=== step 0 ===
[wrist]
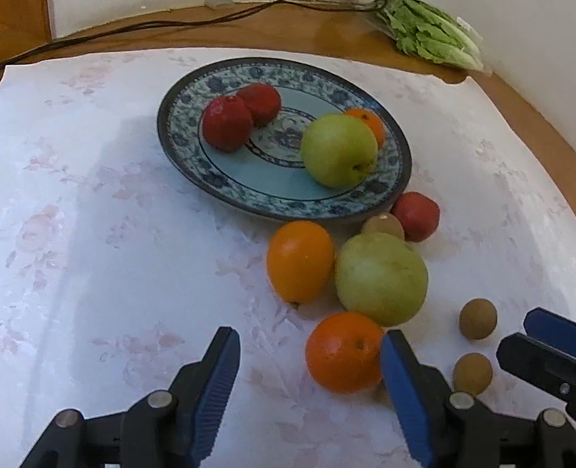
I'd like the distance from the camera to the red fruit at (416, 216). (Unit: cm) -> 18.0
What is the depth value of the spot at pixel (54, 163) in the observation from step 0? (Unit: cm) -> 17.4
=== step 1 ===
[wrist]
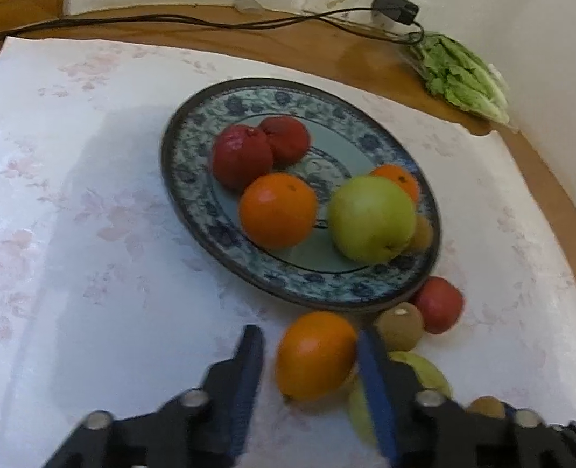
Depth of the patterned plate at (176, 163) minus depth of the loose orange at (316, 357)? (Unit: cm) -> 4.5
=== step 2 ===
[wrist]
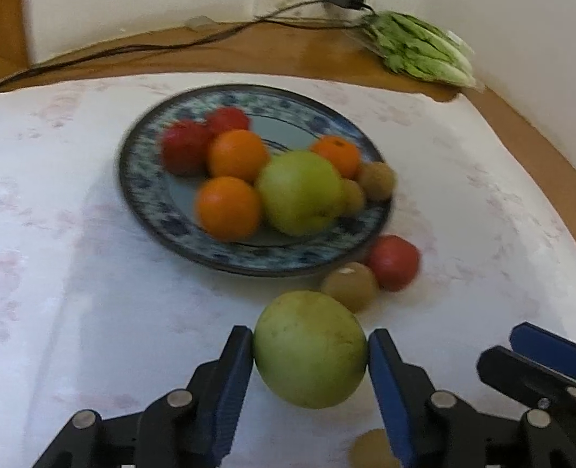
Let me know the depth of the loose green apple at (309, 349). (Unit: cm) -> 10.3
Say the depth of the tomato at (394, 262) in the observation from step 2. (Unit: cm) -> 16.5
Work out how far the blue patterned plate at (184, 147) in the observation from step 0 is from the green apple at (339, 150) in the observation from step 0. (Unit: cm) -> 9.2
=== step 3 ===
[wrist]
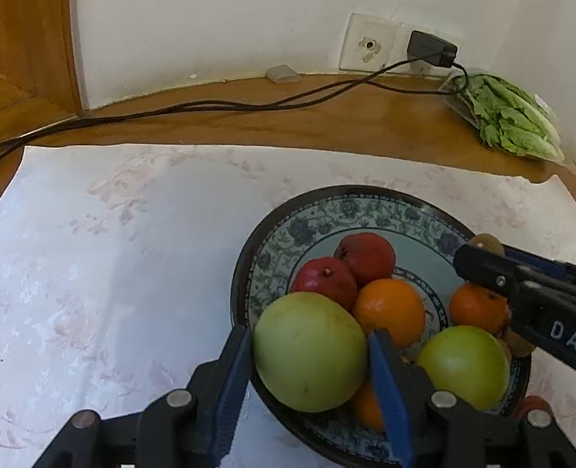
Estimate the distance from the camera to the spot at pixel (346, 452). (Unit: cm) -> 10.9
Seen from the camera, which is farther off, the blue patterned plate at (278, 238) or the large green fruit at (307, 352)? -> blue patterned plate
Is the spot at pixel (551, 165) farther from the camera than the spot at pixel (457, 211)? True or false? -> true
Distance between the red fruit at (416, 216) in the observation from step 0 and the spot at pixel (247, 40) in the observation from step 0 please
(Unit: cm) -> 29.2
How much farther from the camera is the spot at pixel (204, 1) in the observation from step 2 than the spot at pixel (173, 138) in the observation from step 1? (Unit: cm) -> 21.1
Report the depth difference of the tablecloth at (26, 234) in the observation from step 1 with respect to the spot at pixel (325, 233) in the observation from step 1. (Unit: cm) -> -5.8
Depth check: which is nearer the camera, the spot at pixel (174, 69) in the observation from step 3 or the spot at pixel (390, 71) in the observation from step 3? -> spot at pixel (174, 69) in the observation from step 3
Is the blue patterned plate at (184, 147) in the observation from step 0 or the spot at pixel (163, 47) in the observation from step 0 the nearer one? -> blue patterned plate at (184, 147) in the observation from step 0
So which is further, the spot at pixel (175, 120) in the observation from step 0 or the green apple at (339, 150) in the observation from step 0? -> spot at pixel (175, 120) in the observation from step 0
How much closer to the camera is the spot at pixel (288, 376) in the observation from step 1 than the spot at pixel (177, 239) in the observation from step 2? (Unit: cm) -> 4.3
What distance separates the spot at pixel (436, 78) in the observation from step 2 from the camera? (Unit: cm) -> 42.7
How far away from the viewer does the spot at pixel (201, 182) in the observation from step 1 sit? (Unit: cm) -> 16.6
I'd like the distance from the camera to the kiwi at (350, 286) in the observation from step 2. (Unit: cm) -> 15.4
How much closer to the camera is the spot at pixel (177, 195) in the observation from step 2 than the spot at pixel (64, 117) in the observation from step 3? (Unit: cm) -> 8.4
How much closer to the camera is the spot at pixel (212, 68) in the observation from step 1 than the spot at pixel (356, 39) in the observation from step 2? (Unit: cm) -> 16.7
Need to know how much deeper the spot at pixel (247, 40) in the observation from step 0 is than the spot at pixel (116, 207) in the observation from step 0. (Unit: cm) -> 16.8
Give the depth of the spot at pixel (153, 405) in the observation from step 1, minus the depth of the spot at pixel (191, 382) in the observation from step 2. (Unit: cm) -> 2.1
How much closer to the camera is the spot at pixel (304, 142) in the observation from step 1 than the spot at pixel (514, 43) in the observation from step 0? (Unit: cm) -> 30.4
